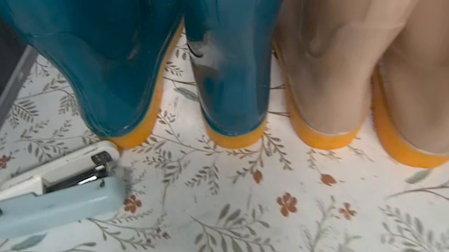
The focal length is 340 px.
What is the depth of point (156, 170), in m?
0.298
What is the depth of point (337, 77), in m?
0.219
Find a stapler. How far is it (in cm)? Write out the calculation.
Location: (55, 192)
Edges: (46, 162), (64, 224)
Size in pixels = sqrt((64 - 46)**2 + (224 - 162)**2) = 65 px
Physical size ~ 4.9 cm
Distance = focal length * physical size / size in pixels = 340 * 4.9 / 65 = 25.6 cm
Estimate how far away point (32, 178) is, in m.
0.276
